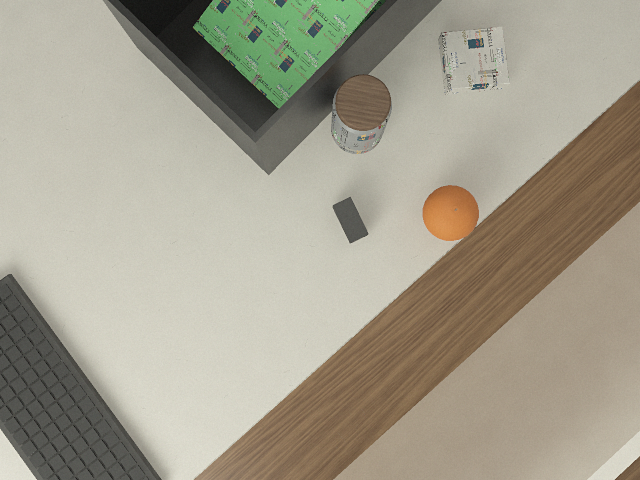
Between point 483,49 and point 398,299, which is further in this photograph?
point 398,299

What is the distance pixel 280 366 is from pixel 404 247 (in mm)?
237

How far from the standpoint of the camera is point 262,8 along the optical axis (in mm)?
951

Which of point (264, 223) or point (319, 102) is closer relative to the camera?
point (319, 102)

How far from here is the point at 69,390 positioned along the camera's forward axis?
100.6 cm

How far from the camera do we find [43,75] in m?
1.053

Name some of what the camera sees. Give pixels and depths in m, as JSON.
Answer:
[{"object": "box", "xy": [473, 60], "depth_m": 1.026}]

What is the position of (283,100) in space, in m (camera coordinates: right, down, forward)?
(-0.047, -0.180, 0.965)

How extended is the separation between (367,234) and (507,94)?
28.4 cm

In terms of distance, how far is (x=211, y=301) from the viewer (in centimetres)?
102.9

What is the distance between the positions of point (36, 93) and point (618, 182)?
54.18 inches

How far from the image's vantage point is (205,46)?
1.053 meters

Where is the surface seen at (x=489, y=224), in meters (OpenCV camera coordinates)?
(0.414, -0.038, 1.822)

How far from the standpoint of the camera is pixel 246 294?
1.030 metres

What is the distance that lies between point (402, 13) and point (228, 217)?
35.8 centimetres

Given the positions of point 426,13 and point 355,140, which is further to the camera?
point 426,13

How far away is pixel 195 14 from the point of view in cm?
105.7

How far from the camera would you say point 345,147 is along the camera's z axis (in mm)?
1015
